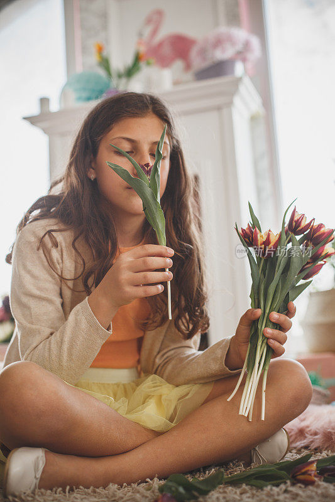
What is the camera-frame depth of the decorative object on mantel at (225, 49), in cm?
223.6
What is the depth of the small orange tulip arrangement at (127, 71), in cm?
238.3
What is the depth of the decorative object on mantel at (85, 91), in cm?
234.6
